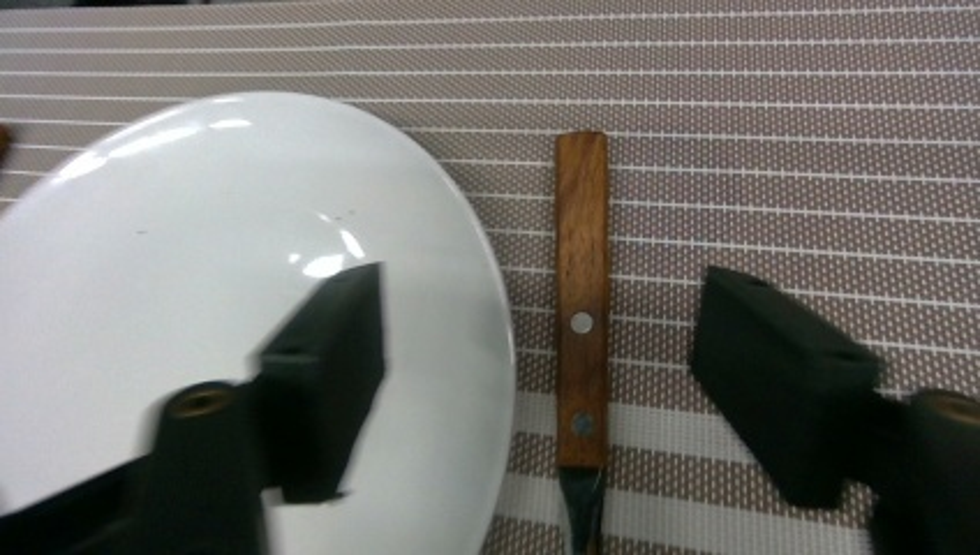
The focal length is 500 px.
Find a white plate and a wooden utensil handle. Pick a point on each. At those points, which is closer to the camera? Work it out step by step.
White plate: at (174, 237), depth ≈ 18.0 cm
Wooden utensil handle: at (581, 146), depth ≈ 15.4 cm
Compare the depths: 15.4 < 18.0
Answer: wooden utensil handle
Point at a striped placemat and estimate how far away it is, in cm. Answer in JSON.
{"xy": [784, 109], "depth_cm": 16.1}
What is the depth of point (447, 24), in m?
0.20
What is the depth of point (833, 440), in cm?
6.7
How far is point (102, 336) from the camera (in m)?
0.17
